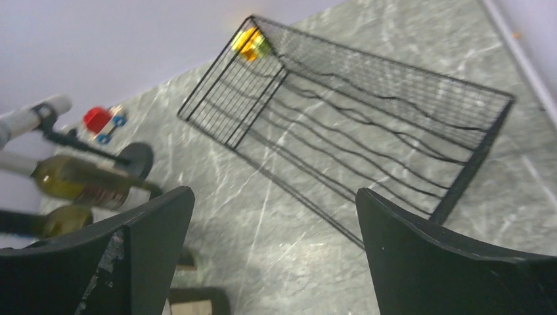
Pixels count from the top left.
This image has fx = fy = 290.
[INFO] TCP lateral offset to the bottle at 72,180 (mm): left: 324
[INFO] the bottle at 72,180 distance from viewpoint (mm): 440
